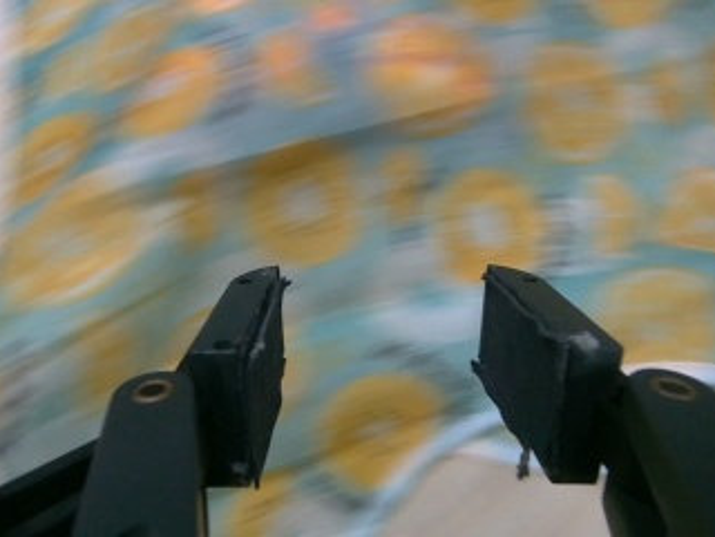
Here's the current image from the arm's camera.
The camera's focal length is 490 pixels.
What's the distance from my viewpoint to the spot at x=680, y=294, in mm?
208 millimeters

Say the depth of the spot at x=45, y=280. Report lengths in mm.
206 millimeters

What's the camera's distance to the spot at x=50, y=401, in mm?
189 millimeters

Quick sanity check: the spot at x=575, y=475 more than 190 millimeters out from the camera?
nope

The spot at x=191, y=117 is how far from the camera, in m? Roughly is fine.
0.23 meters

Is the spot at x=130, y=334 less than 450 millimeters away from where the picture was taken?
yep

